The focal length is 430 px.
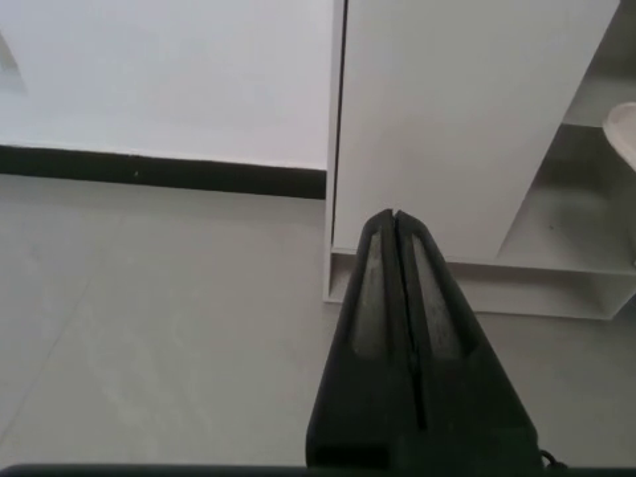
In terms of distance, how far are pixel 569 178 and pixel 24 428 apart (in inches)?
40.55

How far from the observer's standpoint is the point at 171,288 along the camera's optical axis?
0.82m

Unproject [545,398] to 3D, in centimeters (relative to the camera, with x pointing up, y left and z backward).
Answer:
(-27.3, -38.9, -69.1)

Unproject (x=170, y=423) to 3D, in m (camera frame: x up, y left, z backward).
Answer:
(-0.282, 0.223, -0.669)

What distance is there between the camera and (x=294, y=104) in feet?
2.75

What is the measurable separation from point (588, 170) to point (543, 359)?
1.303 ft

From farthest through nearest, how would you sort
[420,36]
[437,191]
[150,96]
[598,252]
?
[150,96] → [598,252] → [437,191] → [420,36]

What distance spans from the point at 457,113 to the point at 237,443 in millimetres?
561

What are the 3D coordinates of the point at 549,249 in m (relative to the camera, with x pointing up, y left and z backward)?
(-0.020, -0.406, -0.715)

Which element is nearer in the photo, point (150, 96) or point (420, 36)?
point (420, 36)

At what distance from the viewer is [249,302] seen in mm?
802

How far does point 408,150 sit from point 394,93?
0.269ft

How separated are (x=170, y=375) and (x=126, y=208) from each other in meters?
0.39

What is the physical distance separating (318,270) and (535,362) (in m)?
0.43

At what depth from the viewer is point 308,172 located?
926mm

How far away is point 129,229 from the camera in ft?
2.96

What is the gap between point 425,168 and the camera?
56.6 centimetres

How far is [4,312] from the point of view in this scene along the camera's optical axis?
2.597 ft

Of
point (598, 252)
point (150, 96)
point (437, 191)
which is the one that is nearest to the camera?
point (437, 191)

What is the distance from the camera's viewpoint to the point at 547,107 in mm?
490

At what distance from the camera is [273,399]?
690 millimetres

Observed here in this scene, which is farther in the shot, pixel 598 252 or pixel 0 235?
pixel 0 235

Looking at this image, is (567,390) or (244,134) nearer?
(567,390)
